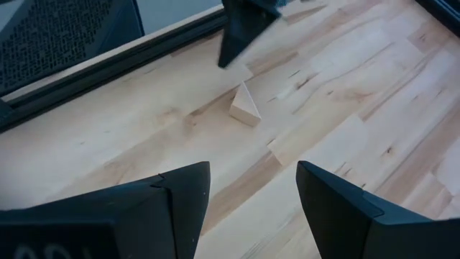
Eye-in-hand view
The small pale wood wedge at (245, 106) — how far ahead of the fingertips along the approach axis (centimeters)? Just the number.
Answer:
19.1
